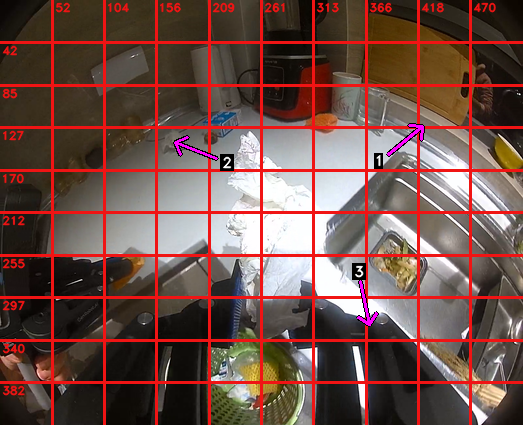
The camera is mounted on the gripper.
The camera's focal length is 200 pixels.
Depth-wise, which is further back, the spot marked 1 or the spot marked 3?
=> The spot marked 1.
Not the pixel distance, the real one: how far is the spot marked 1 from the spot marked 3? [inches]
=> 23.2 inches.
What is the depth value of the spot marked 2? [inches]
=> 18.2 inches.
